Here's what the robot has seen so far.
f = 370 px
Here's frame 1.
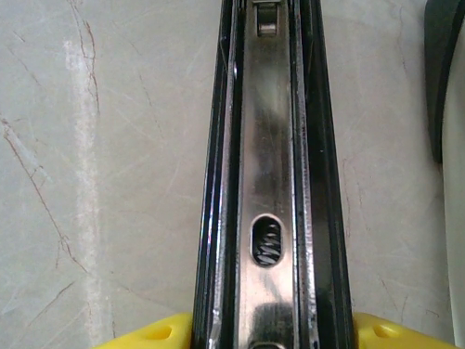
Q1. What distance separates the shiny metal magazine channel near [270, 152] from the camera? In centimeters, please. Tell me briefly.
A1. Depth: 8.2 cm.

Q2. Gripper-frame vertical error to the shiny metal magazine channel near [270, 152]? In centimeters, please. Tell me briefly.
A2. Move 4.6 cm up.

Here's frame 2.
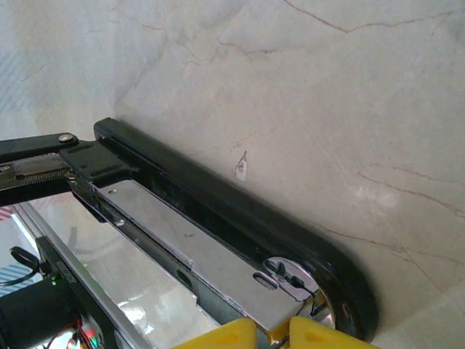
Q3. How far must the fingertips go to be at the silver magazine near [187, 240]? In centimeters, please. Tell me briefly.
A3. Roughly 4.2 cm.

